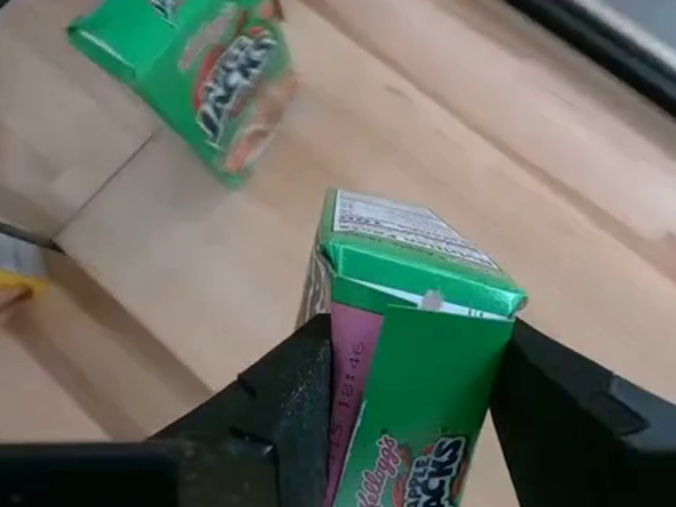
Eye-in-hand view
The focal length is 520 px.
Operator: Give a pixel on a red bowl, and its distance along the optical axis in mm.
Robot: Red bowl not found
Operator: distance from camera to the surface at (357, 336) in mm?
Robot: 88 mm
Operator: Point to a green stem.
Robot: No green stem in this image
Operator: Distance from camera to the surface at (261, 179) minus distance to the green box at (414, 387): what is it in mm?
Robot: 225 mm
Operator: Which is the far one, the surface at (301, 352) or the surface at (429, 95)?
Robot: The surface at (429, 95)
